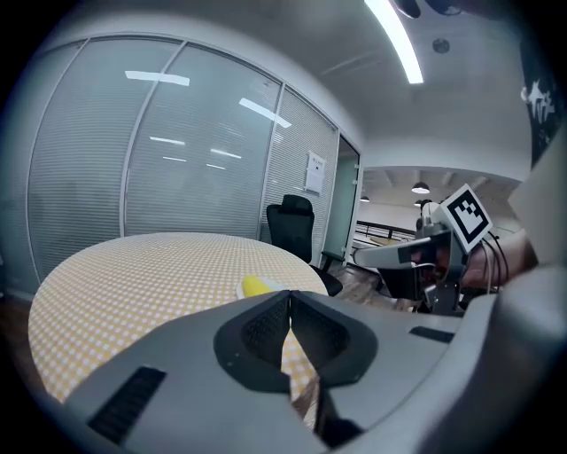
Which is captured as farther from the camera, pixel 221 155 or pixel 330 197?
pixel 330 197

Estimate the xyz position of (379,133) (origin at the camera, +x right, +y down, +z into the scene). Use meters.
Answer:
(1.934, -1.928, 2.074)

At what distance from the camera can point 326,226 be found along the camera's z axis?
1921 mm

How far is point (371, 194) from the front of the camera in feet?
11.665

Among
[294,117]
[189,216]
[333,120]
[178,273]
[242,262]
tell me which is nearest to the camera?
[178,273]

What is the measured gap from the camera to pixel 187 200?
825 millimetres

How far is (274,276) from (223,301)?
0.648ft

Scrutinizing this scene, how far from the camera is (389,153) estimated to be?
1972 millimetres

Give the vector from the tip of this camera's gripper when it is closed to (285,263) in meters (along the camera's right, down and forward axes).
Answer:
(-0.006, 0.105, 0.456)

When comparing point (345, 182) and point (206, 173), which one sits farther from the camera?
point (345, 182)

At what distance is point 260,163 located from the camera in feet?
3.684

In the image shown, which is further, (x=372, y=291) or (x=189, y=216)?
(x=372, y=291)

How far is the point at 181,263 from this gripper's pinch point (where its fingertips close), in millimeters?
482

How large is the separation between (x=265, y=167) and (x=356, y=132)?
215.3 cm

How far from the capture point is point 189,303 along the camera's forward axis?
0.787ft

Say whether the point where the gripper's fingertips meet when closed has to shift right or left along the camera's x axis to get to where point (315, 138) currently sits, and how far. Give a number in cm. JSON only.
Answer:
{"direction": "right", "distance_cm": 37.2}

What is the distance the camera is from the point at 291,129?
1.230 meters

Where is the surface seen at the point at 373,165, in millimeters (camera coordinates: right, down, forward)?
(1729, -1218, 2217)

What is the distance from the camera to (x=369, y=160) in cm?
226.5

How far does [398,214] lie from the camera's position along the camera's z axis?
9.911ft

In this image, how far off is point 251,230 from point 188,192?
1.971ft

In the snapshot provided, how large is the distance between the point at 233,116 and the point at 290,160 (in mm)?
679

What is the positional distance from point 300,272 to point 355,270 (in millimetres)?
2398

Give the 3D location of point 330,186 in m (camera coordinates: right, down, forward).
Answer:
(0.633, -0.576, 1.801)

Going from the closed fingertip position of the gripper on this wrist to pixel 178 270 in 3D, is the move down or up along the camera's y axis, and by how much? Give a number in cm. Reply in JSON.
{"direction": "down", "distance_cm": 8.6}

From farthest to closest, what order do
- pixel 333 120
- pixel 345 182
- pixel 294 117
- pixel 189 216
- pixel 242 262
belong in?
pixel 345 182 → pixel 333 120 → pixel 294 117 → pixel 189 216 → pixel 242 262

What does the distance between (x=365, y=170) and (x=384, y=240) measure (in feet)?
4.996
